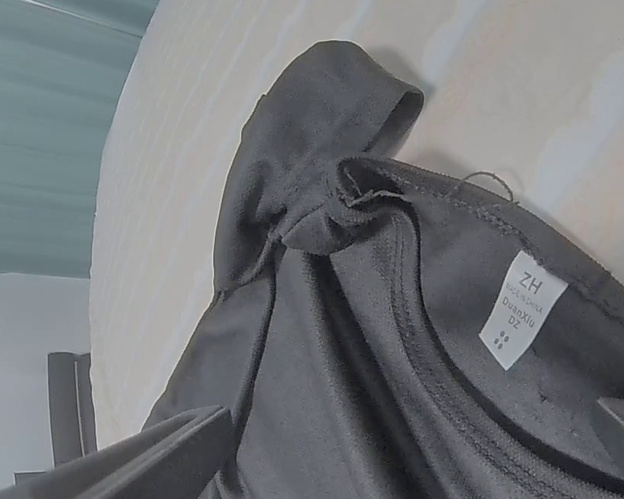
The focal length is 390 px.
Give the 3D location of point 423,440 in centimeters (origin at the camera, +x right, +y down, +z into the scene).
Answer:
(3.7, 6.9, 13.0)

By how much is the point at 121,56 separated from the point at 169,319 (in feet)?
4.691

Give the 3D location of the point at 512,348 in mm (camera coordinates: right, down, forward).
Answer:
(61, 32, 109)

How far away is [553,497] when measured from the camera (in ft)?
0.298

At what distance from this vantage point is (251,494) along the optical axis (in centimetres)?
23.5

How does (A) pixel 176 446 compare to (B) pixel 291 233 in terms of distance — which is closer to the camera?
(A) pixel 176 446

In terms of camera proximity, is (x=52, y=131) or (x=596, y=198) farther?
(x=52, y=131)

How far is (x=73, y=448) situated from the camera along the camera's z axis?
185.6 centimetres

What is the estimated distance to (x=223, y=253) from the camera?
0.700 ft

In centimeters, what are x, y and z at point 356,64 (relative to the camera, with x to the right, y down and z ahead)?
(1.6, -7.7, 15.3)

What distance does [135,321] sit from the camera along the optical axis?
53.9 cm

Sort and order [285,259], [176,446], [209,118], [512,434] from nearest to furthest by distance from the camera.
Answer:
[176,446] < [512,434] < [285,259] < [209,118]

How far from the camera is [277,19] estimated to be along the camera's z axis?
27.7 cm

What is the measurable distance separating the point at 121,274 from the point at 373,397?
24.70 inches

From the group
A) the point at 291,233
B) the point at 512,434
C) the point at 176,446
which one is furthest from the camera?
the point at 291,233

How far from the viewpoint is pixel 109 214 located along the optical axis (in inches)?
35.75

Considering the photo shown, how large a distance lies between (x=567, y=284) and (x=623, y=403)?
1.42 inches

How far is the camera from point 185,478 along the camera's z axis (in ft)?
0.265

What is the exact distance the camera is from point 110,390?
701 mm

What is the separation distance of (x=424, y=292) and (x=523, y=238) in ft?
0.146

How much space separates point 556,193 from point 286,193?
0.111 metres

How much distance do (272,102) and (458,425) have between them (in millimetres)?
152

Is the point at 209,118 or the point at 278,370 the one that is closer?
the point at 278,370
